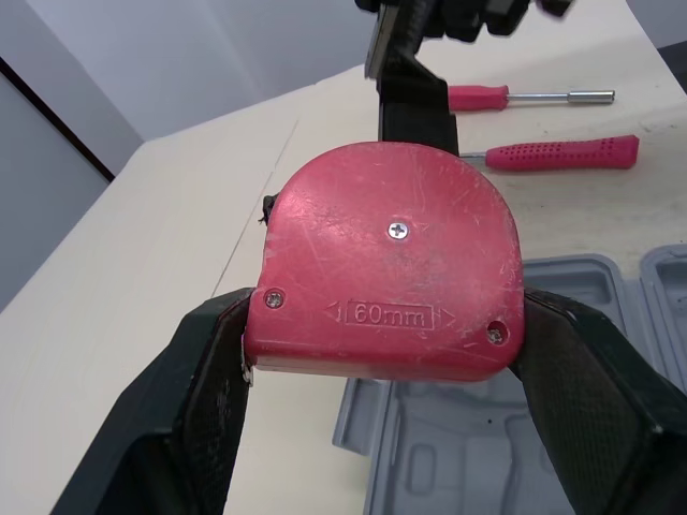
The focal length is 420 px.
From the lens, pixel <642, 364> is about 64 mm away.
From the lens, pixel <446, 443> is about 209 mm away.
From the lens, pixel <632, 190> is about 275 mm away.
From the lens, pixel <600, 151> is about 290 mm away.
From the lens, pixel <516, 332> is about 87 mm away.
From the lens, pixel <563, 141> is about 335 mm away.
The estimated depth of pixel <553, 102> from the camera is 372 mm.
